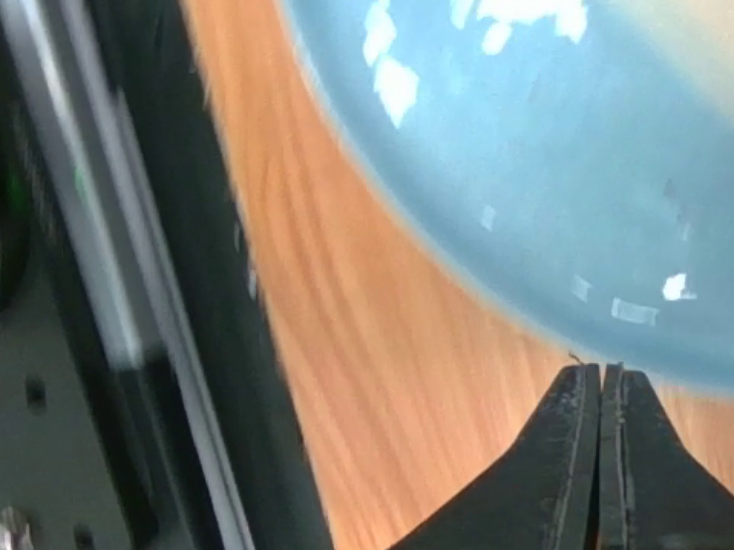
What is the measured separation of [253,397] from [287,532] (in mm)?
38

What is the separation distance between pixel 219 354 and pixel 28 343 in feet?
0.151

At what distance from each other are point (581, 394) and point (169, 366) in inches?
6.57

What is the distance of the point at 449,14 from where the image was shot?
21.1 centimetres

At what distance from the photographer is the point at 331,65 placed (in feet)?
0.718

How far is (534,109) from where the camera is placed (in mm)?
207

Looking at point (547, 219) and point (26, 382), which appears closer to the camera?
point (547, 219)

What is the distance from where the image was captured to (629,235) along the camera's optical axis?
0.204m

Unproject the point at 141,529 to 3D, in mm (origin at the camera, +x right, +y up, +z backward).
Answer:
(-56, -66, -274)

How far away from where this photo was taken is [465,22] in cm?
21.0

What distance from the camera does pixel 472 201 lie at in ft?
0.711

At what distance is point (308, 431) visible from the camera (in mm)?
253

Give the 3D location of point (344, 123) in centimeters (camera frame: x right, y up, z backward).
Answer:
(-0.4, 3.2, -21.8)

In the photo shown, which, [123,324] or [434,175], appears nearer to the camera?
[434,175]

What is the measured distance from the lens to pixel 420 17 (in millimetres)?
214

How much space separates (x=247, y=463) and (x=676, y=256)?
13.0 centimetres

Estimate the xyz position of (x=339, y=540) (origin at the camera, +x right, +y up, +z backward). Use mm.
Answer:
(-6, -67, -256)

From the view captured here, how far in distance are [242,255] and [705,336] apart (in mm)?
115

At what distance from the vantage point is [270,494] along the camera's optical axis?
0.889ft

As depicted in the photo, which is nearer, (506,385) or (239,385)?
(506,385)
